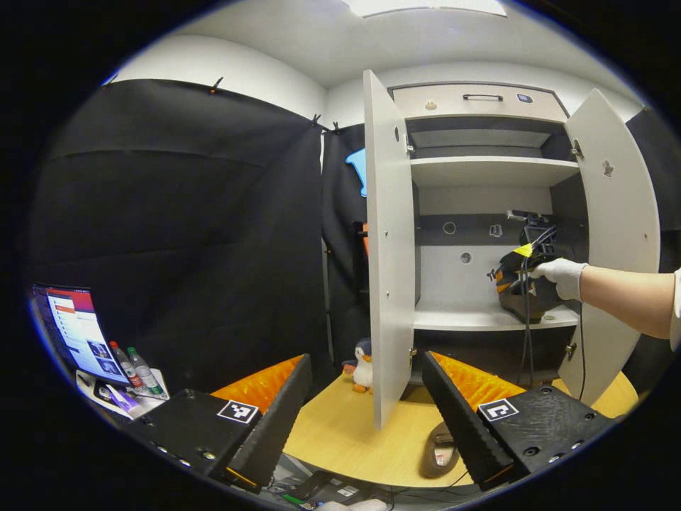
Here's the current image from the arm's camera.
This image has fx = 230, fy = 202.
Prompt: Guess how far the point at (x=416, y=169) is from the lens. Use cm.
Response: I'd say 51.1 cm.

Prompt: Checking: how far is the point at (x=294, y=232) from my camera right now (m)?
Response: Depth: 0.987 m.

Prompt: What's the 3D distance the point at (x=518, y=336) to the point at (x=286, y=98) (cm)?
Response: I'd say 203.3 cm.

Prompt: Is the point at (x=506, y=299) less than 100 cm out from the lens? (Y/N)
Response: Y

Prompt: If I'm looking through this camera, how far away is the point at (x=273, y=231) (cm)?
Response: I'd estimate 90.6 cm.

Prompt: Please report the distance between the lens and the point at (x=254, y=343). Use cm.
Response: 82.3 cm, roughly.

